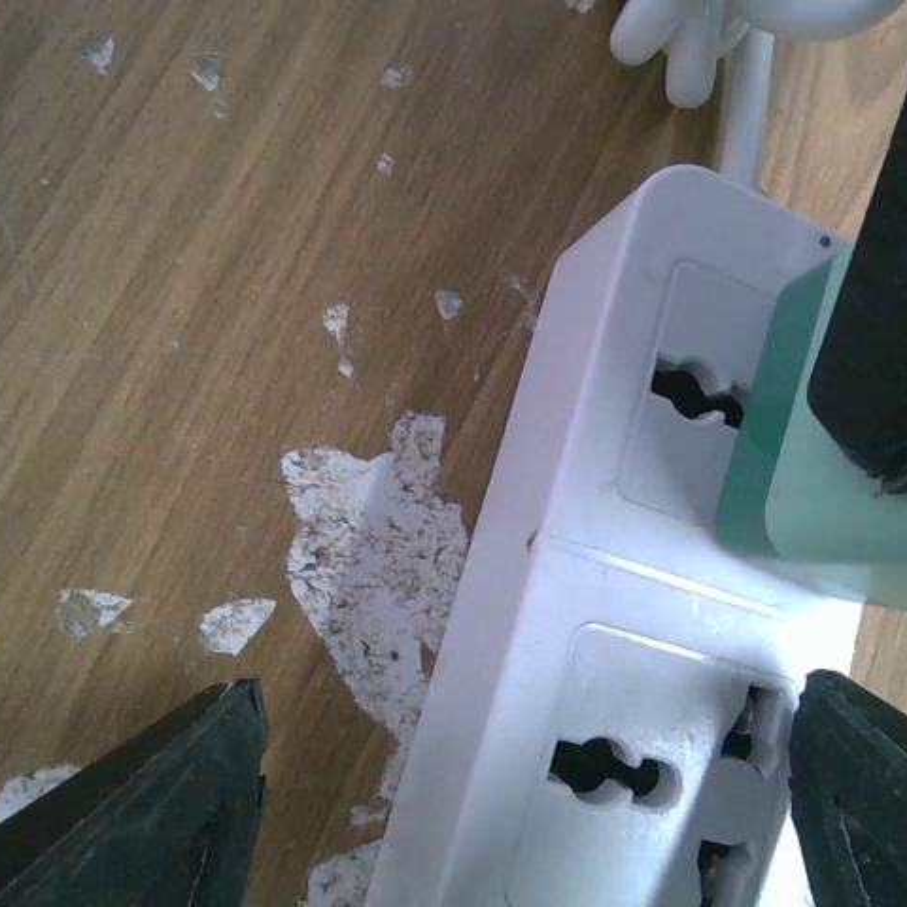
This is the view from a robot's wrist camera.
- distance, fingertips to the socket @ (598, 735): 0.011 m
